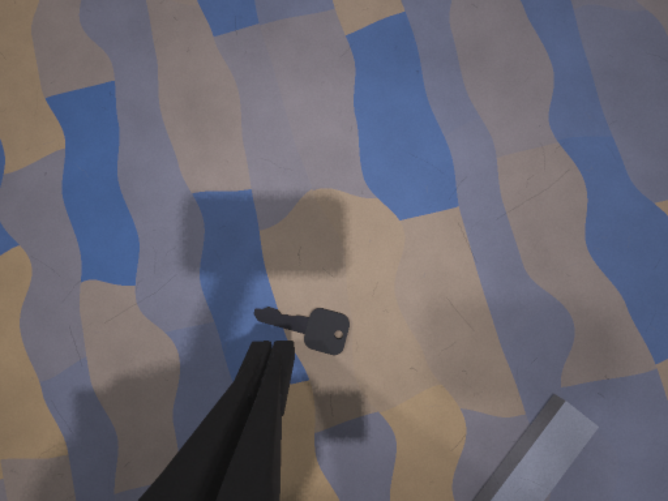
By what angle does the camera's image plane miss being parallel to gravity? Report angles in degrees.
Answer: 86 deg.
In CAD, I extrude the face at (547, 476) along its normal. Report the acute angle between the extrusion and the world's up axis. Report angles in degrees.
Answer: 0 deg.
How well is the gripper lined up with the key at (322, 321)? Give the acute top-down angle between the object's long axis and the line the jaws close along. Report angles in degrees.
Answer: 15 deg.
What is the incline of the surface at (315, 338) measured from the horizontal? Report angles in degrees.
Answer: 0 deg.
